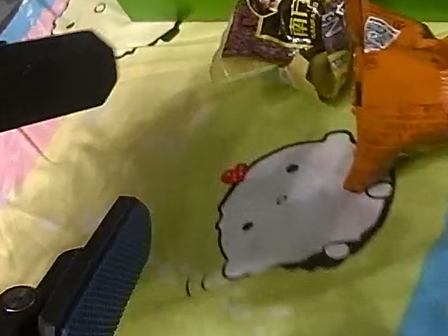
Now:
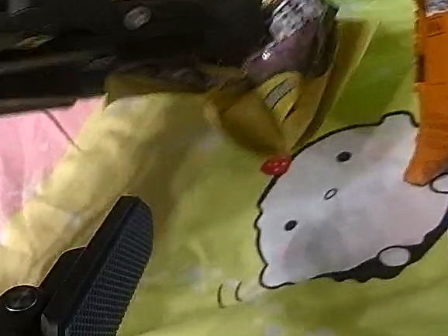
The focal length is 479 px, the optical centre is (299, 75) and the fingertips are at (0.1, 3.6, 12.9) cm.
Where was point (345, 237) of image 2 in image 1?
[295, 235]
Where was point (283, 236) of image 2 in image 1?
[241, 235]
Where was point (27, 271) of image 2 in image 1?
[5, 274]
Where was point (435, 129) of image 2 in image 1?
[369, 145]
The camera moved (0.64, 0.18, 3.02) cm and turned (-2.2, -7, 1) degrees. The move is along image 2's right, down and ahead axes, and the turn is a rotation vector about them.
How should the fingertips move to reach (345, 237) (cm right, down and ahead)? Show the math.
Match in image 1: (295, 235)
Lens distortion: small
Without the rotation = (295, 235) rotated by (2.2, 7, -1) degrees = (356, 215)
Disparity in y = 215 - 237 = -22 px
Pixels from centre = 215 - 75 = 140 px
Depth = (focal length * move down - pixels from centre * move ahead) / disparity = (479 * 0.18 - 140 * 3.02) / (-22) = (86.22 - 422.8) / (-22) = -336.58 / (-22) = 15.3 cm
Right of the camera ~ 1.5 cm
Down from the camera ~ 5.4 cm
Offset = (right, down, depth) - fingertips = (1.5, 5.4, 15.3) - (0.1, 3.6, 12.9) = (1.4, 1.8, 2.4) cm
Between the fingers? no
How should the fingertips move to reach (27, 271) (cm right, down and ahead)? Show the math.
Match in image 1: (5, 274)
Lens distortion: too large to triangulate
Depth by eye ~ 19.7 cm
Right of the camera ~ -13.6 cm
Down from the camera ~ 9.8 cm
Offset = (right, down, depth) - fingertips = (-13.6, 9.8, 19.7) - (0.1, 3.6, 12.9) = (-13.7, 6.2, 6.8) cm
Between the fingers? no
